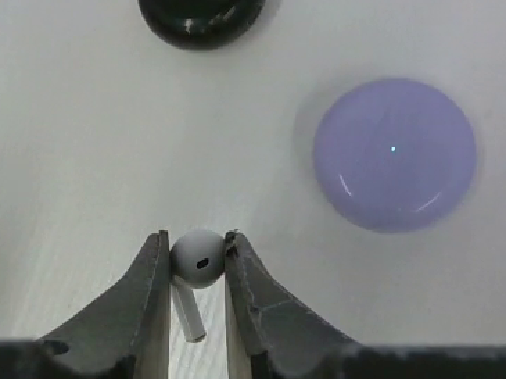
### Splitting the image down the middle, would the left piece hold more or less of the lilac disc than the right piece?
Less

### If the white earbud at (196, 258) rolls and bumps the lilac disc, does the lilac disc get pushed right or left as the camera sees it?
Right

### With y pointing up, when moving the mouse from the white earbud at (196, 258) to the lilac disc, is the vertical offset positive or negative?
Positive

